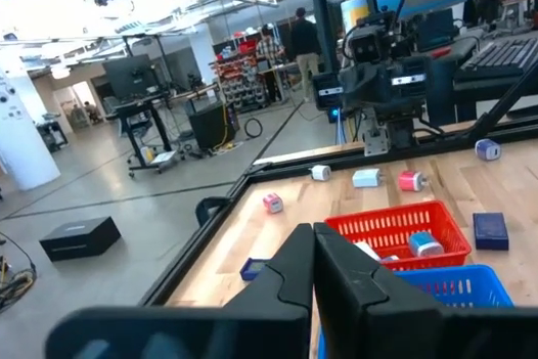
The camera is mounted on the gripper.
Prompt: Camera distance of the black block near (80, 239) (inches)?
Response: 102.5 in

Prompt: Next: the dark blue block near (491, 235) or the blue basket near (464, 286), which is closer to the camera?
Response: The blue basket

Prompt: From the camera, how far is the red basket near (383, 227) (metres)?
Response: 0.443 m

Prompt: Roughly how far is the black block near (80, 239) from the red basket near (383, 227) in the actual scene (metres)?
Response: 2.804 m

